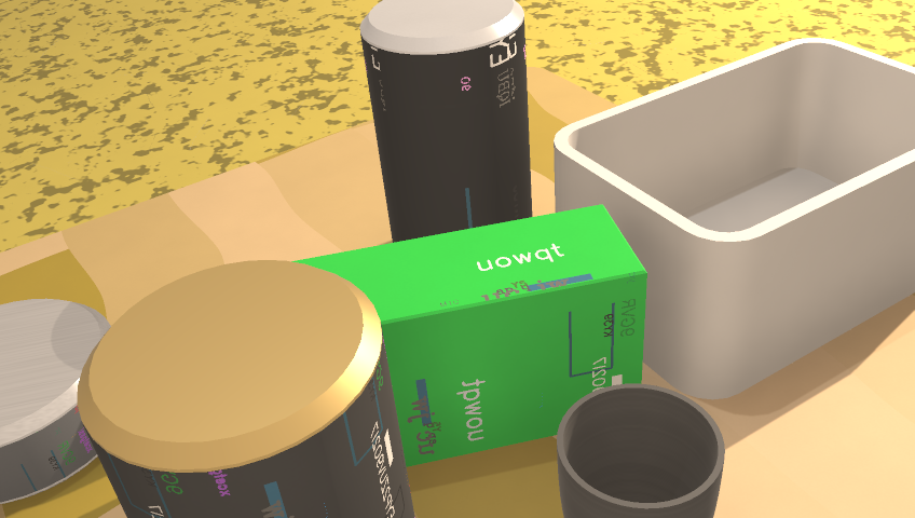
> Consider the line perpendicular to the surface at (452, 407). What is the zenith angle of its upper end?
90 deg
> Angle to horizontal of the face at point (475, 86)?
90 deg
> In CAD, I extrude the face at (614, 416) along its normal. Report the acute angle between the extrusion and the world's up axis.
89 deg
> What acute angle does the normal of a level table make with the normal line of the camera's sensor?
54 deg
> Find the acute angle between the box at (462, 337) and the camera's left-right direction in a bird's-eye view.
12 deg
